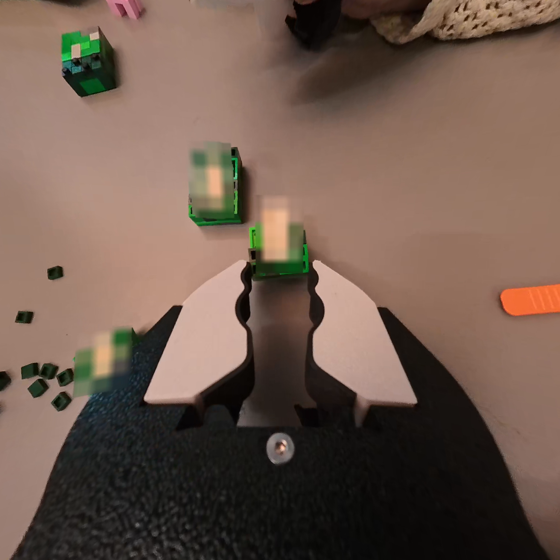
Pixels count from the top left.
- What's the camera's distance to the point at (481, 132)?
- Around 6.9in
- Is the point at (402, 111) in excess of 3in from the lens? Answer yes or no.
- Yes
- Which is the closer of the two, the point at (176, 448) or the point at (48, 62)?
- The point at (176, 448)
- Given the point at (212, 80) and the point at (159, 367), return the one farther from the camera.
- The point at (212, 80)
- Looking at this photo, what's the depth of the point at (129, 6)?
- Around 8.4in
- Let me check the distance from the point at (48, 62) to the point at (176, 448).
- Around 13.5in
